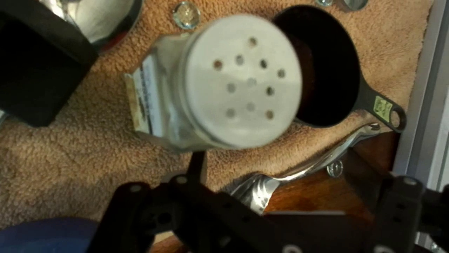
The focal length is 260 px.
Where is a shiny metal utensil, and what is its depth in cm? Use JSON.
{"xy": [298, 170], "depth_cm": 22.4}
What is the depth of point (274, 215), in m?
0.10
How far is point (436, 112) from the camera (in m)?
0.28
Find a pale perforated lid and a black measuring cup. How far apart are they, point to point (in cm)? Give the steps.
Pale perforated lid: at (243, 82), depth: about 7.6 cm
Black measuring cup: at (329, 70), depth: about 21.4 cm
Gap in the image plane: about 8.8 cm
Depth gap = 21.4 - 7.6 = 13.8 cm
Total distance = sqrt(gap in the image plane^2 + depth gap^2) = sqrt(8.8^2 + 13.8^2) = 16.4 cm
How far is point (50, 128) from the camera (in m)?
0.14
